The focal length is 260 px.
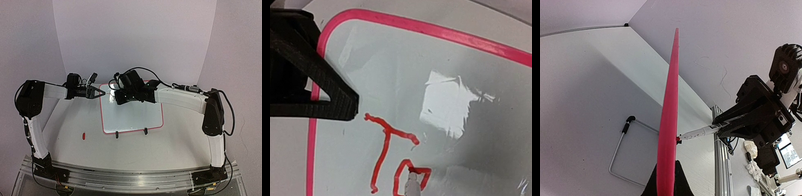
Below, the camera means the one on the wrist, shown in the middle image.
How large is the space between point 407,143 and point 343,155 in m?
0.05

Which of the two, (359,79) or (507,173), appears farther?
(359,79)

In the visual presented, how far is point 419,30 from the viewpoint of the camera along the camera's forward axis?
127 millimetres

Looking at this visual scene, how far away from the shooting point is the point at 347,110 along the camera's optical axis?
0.491 feet

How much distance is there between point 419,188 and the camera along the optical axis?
0.398ft

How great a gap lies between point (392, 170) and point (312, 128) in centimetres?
6.4

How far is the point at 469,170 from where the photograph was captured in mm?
130

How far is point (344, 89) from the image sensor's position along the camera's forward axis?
14.7 centimetres

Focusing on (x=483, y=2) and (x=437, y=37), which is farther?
(x=483, y=2)

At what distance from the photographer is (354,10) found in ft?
0.46

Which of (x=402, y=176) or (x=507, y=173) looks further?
(x=402, y=176)

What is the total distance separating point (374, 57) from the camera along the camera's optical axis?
14.1 centimetres

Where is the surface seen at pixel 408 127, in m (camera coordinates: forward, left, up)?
(0.140, -0.004, -0.016)

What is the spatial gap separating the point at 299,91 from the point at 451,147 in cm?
11.4

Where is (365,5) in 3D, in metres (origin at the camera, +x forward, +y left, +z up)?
(0.504, 0.073, 0.191)

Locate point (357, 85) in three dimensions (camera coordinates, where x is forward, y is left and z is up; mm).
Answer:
(149, 25, 8)

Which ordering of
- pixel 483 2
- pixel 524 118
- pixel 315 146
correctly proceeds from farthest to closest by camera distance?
1. pixel 483 2
2. pixel 315 146
3. pixel 524 118

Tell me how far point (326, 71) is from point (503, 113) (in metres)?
0.10

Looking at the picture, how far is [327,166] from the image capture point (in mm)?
171

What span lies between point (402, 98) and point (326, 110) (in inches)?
1.92

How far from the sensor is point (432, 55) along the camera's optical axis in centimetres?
12.7

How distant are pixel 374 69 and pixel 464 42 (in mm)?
52

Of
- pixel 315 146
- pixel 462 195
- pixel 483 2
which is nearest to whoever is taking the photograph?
pixel 462 195
